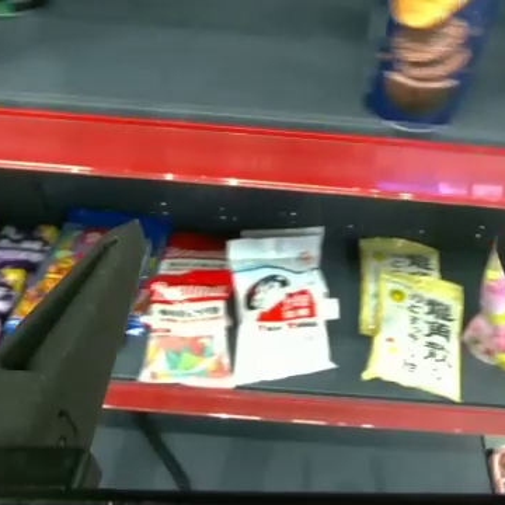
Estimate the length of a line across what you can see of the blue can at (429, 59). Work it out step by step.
True span ≈ 5.8 cm
Endpoints: (380, 48), (473, 70)
Span in pixels = √((473 − 380)² + (70 − 48)²) = 96 px
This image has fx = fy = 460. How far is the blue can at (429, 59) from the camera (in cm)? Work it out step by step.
Distance = focal length × true span / span in pixels = 460 × 5.8 / 96 = 27.8 cm
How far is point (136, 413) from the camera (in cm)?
97.3
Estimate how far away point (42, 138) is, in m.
0.31
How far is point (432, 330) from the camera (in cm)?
67.0
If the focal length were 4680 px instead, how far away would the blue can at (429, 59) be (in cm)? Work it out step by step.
Distance = focal length × true span / span in pixels = 4680 × 5.8 / 96 = 282.8 cm
